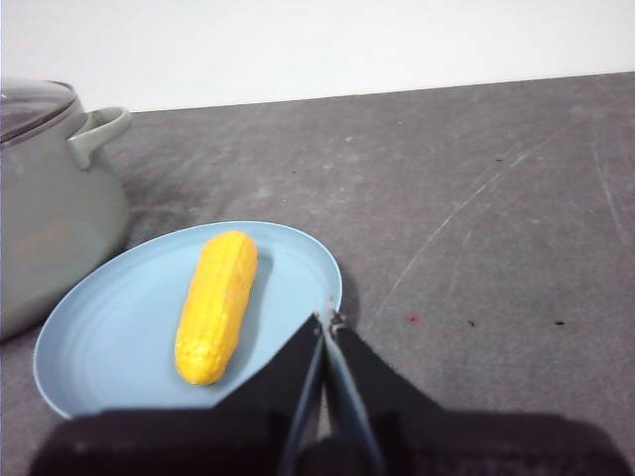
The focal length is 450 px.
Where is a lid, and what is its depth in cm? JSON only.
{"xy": [47, 94], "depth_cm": 38.8}
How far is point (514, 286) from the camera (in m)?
0.312
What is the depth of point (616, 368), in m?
0.247
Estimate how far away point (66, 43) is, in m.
0.759
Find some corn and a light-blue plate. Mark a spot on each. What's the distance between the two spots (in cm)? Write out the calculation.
Corn: at (214, 306), depth: about 27.4 cm
Light-blue plate: at (104, 347), depth: about 30.4 cm
Difference across the image: about 8.7 cm
Depth difference = 30.4 - 27.4 = 3.0 cm
Straight-line distance = sqrt(difference across the image^2 + depth difference^2) = sqrt(8.7^2 + 3.0^2) = 9.2 cm
